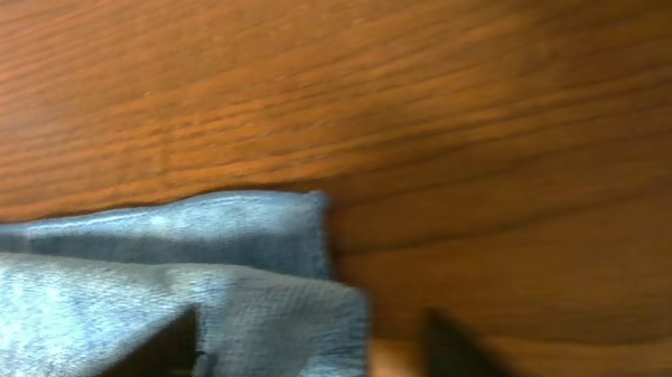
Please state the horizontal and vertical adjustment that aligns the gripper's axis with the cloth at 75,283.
Left 9.6 cm and down 2.2 cm.
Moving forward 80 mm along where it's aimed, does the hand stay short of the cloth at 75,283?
No.
